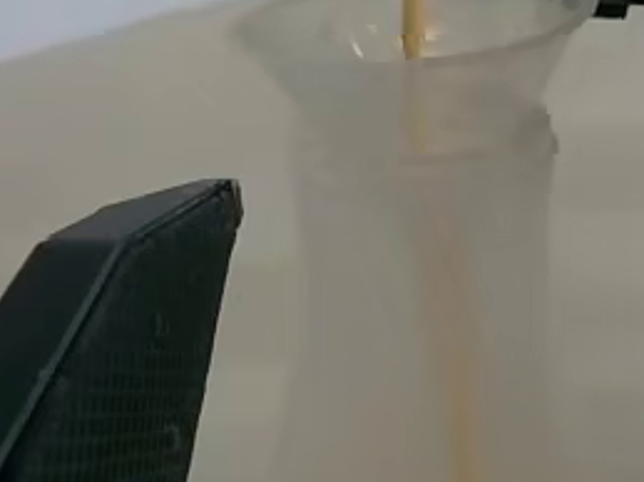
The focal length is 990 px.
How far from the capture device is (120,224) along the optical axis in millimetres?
83

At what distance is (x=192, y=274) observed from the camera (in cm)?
9.2

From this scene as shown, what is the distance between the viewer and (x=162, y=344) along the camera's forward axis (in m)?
0.084

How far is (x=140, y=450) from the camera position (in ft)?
0.262

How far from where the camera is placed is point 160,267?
8.4cm

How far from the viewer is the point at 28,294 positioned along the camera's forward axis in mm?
75

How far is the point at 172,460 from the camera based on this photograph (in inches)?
3.45

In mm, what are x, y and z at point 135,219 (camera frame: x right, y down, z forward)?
(-15, -2, 85)

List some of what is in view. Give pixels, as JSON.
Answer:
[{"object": "bottle", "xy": [431, 381]}, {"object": "clear funnel", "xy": [421, 38]}]

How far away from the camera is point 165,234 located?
8.5 cm
